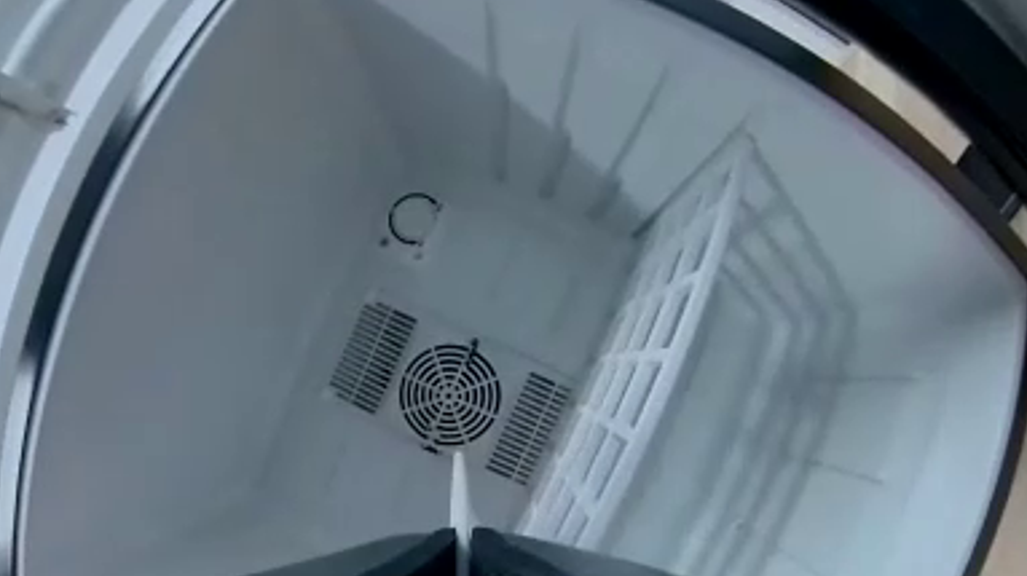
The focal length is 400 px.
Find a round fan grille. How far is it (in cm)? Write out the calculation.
Pixel: (449, 395)
Edge pixels: (409, 422), (492, 367)
Size in the image = sqrt((492 - 409)^2 + (422 - 367)^2) = 100 px
Real size: about 8.0 cm
Depth = focal length * real size / size in the image = 400 * 8.0 / 100 = 32.0 cm
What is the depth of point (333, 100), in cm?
22.4
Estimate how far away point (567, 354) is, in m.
0.319
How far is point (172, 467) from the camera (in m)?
0.219
